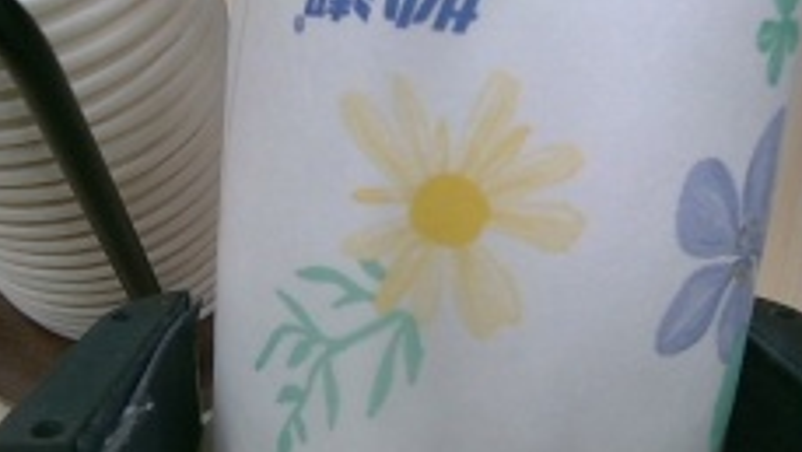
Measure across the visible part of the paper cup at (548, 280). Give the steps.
Actual size ~ 4.9 cm
Endpoints: (223, 254), (746, 297)
Size in pixels = sqrt((746 - 223)**2 + (297 - 254)**2) = 525 px
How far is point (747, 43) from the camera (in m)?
0.060
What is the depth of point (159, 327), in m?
0.087
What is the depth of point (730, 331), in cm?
7.0
